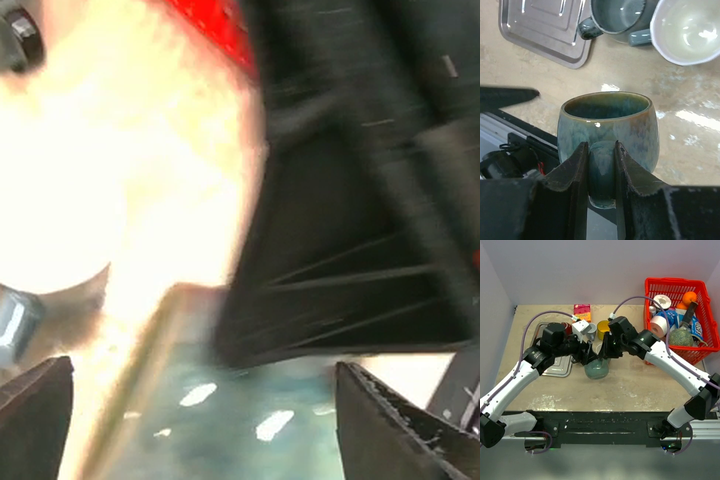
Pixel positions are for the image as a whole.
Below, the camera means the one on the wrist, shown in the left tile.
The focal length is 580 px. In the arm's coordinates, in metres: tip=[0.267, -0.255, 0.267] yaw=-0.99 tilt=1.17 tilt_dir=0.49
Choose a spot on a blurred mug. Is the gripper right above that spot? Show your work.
Blurred mug: pixel (210, 473)
Going straight down, the gripper lands at: (186, 389)
Error right in the image ≈ 0.009 m
Error up in the image ≈ -0.025 m
Image right, in the arm's axes = (cos(yaw), sin(yaw)) = (cos(-0.99), sin(-0.99)) = (0.549, -0.836)
Image up, in the arm's axes = (-sin(yaw), cos(yaw)) = (0.836, 0.549)
Move = error right · image right + error up · image up = 0.009 · (0.549, -0.836) + (-0.025) · (0.836, 0.549) = (-0.016, -0.021) m
Target = tip + move = (0.267, -0.255) + (-0.016, -0.021) = (0.251, -0.276) m
Distance to move = √((-0.016)² + (-0.021)²) = 0.026 m
Lined up (within 0.02 m)? 0.026 ≥ 0.02, so no
